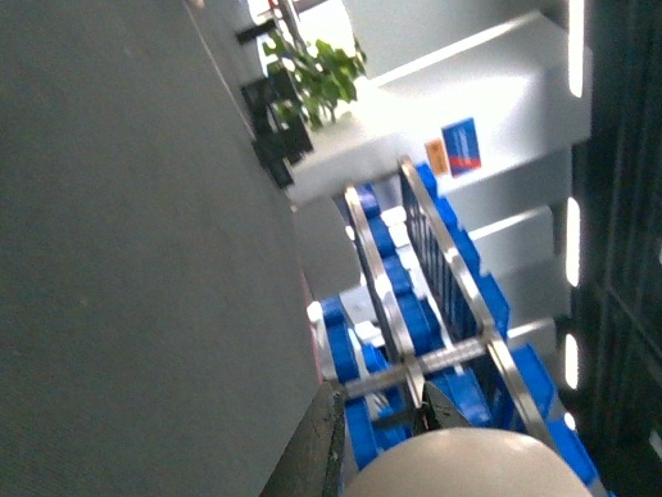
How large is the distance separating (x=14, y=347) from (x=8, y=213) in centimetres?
8.9

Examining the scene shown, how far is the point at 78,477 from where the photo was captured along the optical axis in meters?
0.293

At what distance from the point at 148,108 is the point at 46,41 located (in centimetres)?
19.7

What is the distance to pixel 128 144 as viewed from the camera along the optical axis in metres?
0.546

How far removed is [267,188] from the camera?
3.969ft

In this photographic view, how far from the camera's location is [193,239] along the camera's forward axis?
639 mm

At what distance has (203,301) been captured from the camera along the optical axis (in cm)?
59.4

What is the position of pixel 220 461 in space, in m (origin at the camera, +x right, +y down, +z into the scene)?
(-0.107, 0.206, 0.483)

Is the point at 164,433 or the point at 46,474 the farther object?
the point at 164,433

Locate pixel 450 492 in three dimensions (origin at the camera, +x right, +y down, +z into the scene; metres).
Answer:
(0.017, 0.034, 0.070)

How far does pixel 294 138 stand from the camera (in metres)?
1.216

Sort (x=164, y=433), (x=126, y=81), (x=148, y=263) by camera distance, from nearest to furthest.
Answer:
(x=164, y=433) → (x=148, y=263) → (x=126, y=81)

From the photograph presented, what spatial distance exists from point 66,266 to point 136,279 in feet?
0.323

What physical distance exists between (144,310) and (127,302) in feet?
0.084

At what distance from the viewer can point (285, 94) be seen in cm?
132.4

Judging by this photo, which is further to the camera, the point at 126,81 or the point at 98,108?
the point at 126,81

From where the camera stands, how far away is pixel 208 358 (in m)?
0.548

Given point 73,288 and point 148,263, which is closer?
point 73,288

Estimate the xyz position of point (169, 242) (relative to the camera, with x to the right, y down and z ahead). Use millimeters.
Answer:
(-175, -6, 561)

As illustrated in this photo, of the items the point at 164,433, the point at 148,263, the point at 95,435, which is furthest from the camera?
the point at 148,263

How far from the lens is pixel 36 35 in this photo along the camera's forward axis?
0.437 metres

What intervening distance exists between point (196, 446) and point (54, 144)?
0.279 meters

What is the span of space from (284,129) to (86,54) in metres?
0.700
